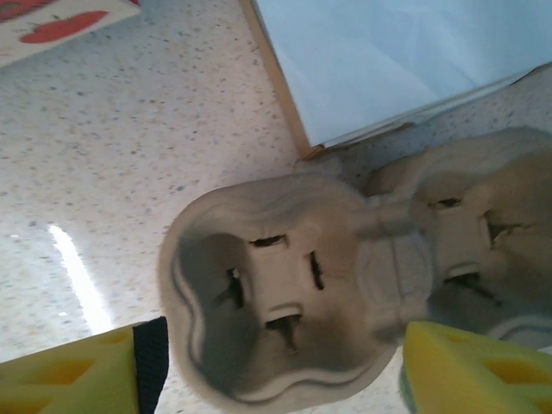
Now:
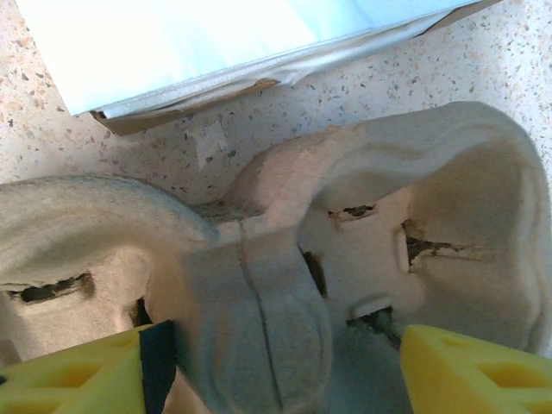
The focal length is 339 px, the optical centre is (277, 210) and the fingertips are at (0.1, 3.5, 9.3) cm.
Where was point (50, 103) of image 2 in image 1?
[268, 144]
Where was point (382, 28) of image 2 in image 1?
[482, 85]
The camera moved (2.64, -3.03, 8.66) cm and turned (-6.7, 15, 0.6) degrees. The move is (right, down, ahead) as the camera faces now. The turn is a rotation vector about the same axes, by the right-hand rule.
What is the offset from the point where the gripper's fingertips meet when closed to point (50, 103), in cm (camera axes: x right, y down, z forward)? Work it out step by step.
Match in image 1: (268, 144)
Lens distortion: small
With the camera's turn undone = (268, 144) rotated by (6.7, -15, -0.6) degrees = (174, 98)
Disparity in x = 174 − 50 = 124 px
Pixels from centre = 174 − 277 = -103 px
Depth = (focal length × move right − pixels from centre × move ahead) ÷ disparity = (339 × 2.64 − (-103) × 8.66) ÷ 124 = (894.96 − (-891.98)) ÷ 124 = 1786.94 ÷ 124 = 14.4 cm
Right of the camera ≈ -9.8 cm
Down from the camera ≈ -4.6 cm
From the fingertips = (right, down, depth) − fingertips = (-9.8, -4.6, 14.4) − (0.1, 3.5, 9.3) = (-9.9, -8.1, 5.1) cm
If I closed now, would that point be between the fingertips? no
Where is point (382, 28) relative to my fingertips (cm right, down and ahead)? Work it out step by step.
Match in image 1: (482, 85)
Lens distortion: small
With the camera's turn undone = (482, 85) rotated by (6.7, -15, -0.6) degrees = (380, 53)
Disparity in y = 53 − 28 = 25 px
Pixels from centre = 53 − 210 = -157 px
Depth = (focal length × move down − pixels from centre × move ahead) ÷ disparity = (339 × (-3.03) − (-157) × 8.66) ÷ 25 = (-1027.17 − (-1359.62)) ÷ 25 = 332.45 ÷ 25 = 13.3 cm
Right of the camera ≈ 4.2 cm
Down from the camera ≈ -7.3 cm
From the fingertips = (right, down, depth) − fingertips = (4.2, -7.3, 13.3) − (0.1, 3.5, 9.3) = (4.1, -10.8, 4.0) cm
If I closed now, would that point be between the fingertips? no
